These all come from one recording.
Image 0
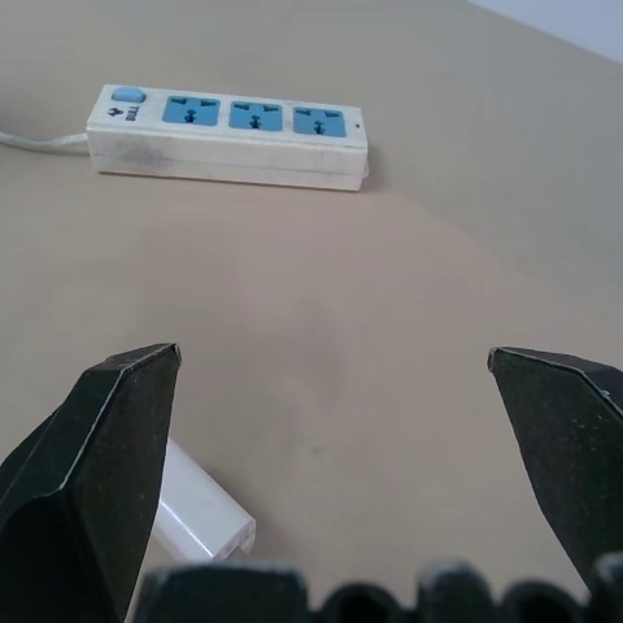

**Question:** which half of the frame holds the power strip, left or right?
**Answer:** left

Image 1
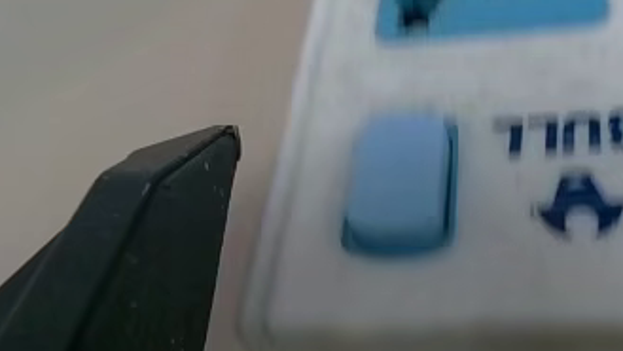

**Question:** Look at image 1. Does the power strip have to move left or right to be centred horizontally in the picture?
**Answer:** left

